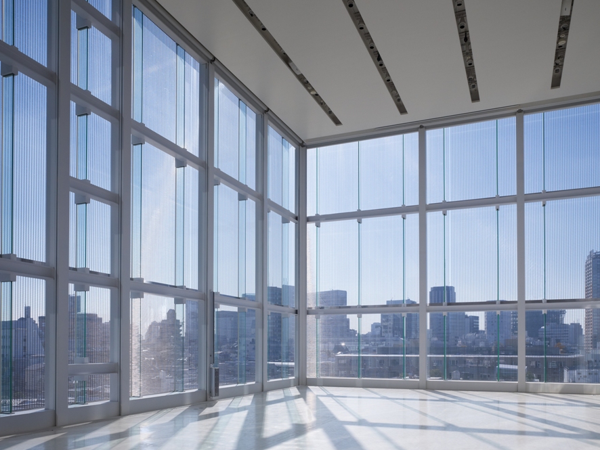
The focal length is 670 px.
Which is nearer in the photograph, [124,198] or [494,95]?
[124,198]

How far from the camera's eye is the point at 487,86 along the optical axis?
17.2 m

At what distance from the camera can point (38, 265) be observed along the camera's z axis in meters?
10.3

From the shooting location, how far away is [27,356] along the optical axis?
10.0 metres

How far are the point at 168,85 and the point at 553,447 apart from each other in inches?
400

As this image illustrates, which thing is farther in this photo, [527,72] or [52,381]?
[527,72]

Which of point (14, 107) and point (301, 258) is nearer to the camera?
point (14, 107)

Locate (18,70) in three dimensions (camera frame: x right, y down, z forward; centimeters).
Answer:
(-427, -235, 1010)

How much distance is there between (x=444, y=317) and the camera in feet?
64.2

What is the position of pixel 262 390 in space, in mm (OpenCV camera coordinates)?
(-1007, 4439, 18171)

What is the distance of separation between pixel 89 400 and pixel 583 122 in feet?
48.3

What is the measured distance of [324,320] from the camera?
69.5 feet

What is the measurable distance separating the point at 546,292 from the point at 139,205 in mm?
11605

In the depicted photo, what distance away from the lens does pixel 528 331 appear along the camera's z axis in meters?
18.6

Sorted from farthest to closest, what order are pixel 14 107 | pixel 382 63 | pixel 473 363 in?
pixel 473 363
pixel 382 63
pixel 14 107

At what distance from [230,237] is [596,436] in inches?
382

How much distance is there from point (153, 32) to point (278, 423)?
819cm

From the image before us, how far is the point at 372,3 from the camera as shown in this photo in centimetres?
1287

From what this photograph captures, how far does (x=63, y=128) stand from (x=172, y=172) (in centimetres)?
373

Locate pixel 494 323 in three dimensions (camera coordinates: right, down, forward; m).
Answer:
(5.51, 2.78, 18.99)

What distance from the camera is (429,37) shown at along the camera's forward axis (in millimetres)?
14357

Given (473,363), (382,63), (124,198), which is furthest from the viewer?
(473,363)

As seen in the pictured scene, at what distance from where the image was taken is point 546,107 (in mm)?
18746
